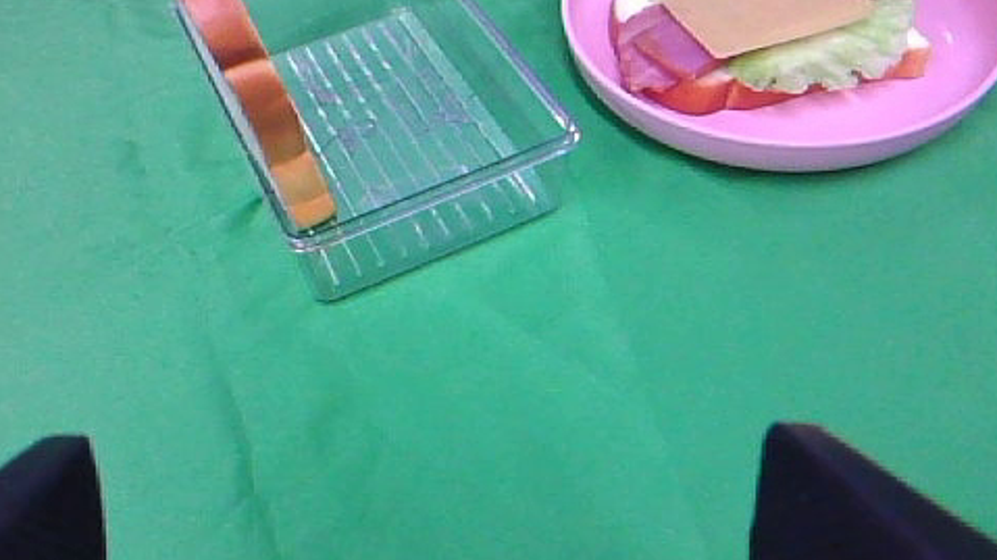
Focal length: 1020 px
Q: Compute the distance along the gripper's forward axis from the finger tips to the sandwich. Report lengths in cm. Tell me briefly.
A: Still 39.0 cm.
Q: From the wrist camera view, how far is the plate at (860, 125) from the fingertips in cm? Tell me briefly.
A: Approximately 42.4 cm.
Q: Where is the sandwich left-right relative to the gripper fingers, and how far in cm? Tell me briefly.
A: Maybe 17.3 cm right.
